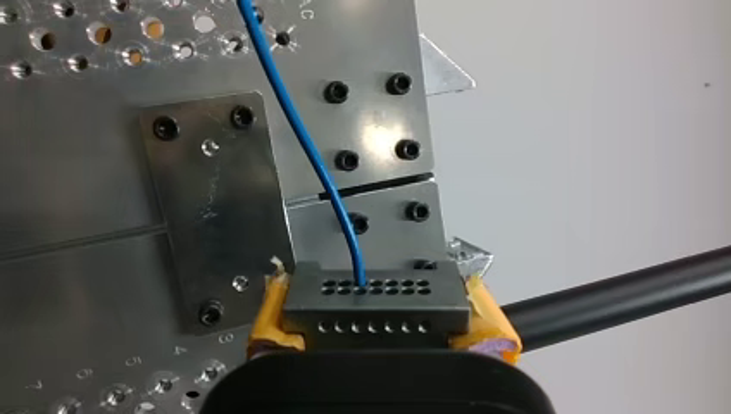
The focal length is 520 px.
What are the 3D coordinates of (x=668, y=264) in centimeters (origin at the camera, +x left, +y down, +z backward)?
(-19.7, 2.8, -34.2)

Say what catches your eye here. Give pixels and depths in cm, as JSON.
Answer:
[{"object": "grey connector", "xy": [374, 294], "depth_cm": 11.8}]

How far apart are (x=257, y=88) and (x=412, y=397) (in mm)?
175

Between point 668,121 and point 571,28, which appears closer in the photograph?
point 571,28

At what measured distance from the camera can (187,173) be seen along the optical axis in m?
0.215

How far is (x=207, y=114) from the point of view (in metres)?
0.213

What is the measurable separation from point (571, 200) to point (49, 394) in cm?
28.5

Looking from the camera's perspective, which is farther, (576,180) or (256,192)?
(576,180)

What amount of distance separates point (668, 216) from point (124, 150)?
31.6 centimetres

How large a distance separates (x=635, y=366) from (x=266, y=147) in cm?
27.5

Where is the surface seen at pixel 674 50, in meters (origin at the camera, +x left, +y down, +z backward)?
(-0.183, -0.101, -0.310)

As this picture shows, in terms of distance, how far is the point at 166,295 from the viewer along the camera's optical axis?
225 mm

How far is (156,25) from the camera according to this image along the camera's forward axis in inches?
8.16

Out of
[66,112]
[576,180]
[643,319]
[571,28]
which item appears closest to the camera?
[66,112]

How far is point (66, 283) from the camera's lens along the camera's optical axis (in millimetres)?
214

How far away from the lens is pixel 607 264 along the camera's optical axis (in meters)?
0.332

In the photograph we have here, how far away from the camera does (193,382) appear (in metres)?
0.234

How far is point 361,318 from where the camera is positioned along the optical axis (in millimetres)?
112
